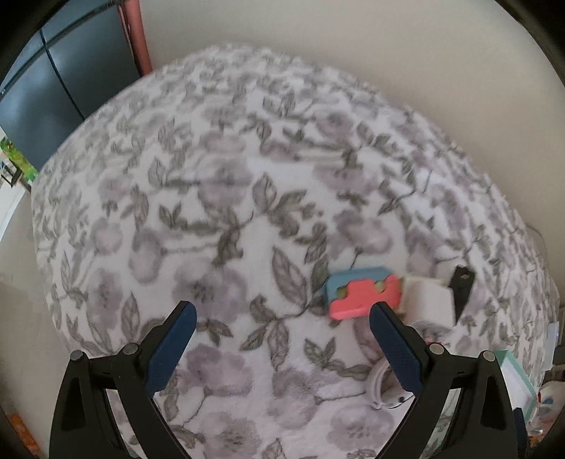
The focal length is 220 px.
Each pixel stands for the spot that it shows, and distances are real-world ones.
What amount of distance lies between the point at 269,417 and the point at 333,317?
11.2cm

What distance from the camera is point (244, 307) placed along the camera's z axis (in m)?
0.19

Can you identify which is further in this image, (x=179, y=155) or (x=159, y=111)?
(x=159, y=111)

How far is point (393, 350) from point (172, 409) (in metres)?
0.20

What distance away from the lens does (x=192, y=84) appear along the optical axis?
0.33 m

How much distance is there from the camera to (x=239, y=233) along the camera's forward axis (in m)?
0.21

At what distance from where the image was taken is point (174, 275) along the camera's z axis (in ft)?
0.64

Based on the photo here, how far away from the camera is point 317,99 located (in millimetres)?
306

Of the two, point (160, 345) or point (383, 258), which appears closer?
point (160, 345)

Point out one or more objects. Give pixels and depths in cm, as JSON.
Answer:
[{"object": "white box", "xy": [428, 300], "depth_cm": 14.2}, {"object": "plush floral blanket", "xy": [225, 212], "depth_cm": 22.0}]

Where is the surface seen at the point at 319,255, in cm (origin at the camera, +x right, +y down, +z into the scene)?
(3.6, 1.2, 20.8)

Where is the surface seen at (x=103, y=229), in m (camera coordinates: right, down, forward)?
(-0.227, -0.017, 0.209)

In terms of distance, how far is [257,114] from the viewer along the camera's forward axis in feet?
0.93

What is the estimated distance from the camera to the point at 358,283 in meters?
0.18

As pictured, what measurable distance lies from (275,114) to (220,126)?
8.4 cm

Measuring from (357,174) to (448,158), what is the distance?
8.73 inches

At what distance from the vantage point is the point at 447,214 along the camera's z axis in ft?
0.76

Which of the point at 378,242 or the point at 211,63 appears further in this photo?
the point at 211,63
